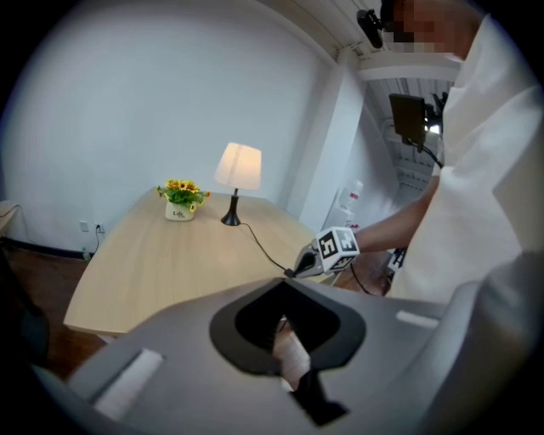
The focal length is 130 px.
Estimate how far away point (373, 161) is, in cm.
224.2
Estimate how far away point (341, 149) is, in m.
1.24
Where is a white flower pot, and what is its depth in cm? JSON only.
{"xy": [176, 211], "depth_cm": 44.4}
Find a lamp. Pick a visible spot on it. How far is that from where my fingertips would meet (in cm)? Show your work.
Where the fingertips would meet: at (282, 275), depth ≈ 11.0 cm
Lamp: at (239, 170), depth ≈ 45.5 cm
Ahead = object depth - fingertip depth = 45.5 - 11.0 = 34.5 cm
Right of the fingertips ≈ -13.7 cm
Down from the fingertips ≈ -22.5 cm
Straight-line distance = √(ahead² + right² + down²) = √(34.5² + (-13.7)² + (-22.5)²) = 43.4 cm
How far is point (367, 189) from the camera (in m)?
2.53
